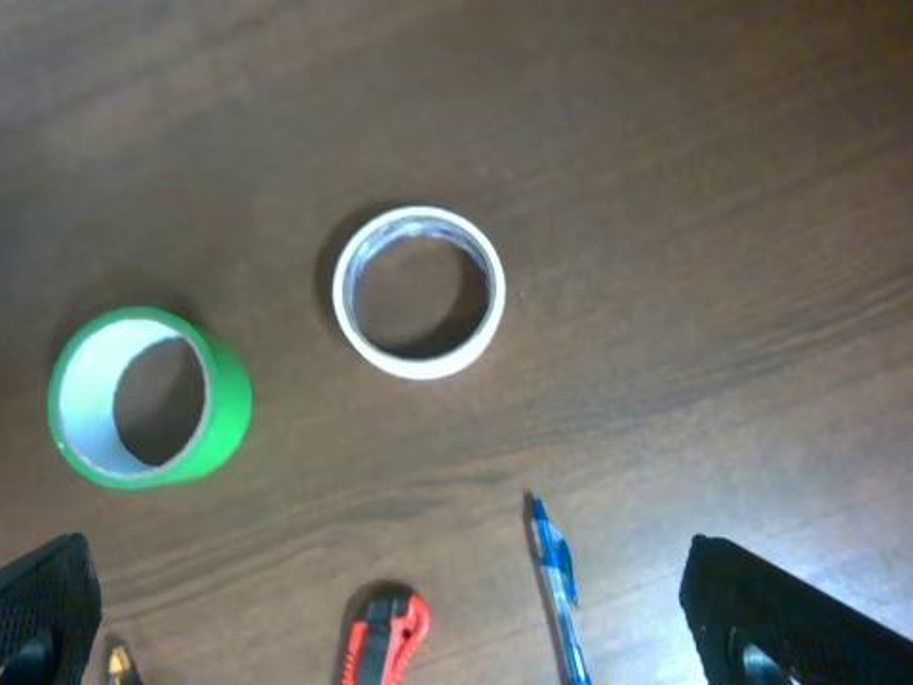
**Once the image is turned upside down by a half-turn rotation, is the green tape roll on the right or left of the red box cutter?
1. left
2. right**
2

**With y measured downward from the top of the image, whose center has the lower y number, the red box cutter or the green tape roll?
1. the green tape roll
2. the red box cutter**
1

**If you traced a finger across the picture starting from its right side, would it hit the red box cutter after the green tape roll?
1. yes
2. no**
2

